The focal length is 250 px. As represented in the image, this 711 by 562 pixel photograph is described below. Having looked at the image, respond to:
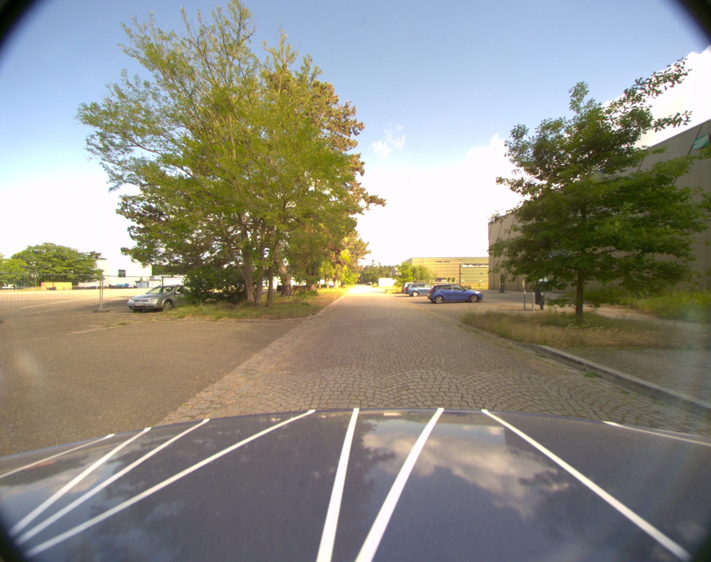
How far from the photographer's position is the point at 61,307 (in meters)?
17.3

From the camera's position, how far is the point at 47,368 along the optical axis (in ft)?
16.2

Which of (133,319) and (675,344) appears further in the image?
(133,319)

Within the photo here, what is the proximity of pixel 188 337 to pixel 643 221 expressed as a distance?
42.4 feet

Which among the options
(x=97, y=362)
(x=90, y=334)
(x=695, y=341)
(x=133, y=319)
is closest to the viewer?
(x=97, y=362)

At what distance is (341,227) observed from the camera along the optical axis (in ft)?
36.7

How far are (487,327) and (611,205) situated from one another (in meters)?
4.62

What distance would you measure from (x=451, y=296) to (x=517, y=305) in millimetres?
4172

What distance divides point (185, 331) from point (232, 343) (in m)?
3.02

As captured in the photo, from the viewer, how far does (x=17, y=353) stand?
20.0 ft

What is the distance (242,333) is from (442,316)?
9360mm

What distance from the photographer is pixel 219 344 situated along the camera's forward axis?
22.9ft

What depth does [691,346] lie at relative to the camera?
210 inches

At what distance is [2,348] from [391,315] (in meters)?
12.7

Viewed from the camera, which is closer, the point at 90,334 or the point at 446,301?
the point at 90,334

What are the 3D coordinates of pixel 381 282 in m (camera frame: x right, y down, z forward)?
(7.67, -0.37, 76.84)

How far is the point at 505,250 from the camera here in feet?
26.2

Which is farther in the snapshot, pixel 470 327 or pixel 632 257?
pixel 470 327

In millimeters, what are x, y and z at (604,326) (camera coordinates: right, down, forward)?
(8197, 1400, 8260)

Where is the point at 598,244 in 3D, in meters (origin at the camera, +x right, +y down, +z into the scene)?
(5.45, -0.89, 5.64)

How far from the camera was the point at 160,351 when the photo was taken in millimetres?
6177

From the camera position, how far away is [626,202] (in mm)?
6690

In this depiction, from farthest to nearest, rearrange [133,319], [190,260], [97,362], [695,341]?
[190,260] → [133,319] → [695,341] → [97,362]
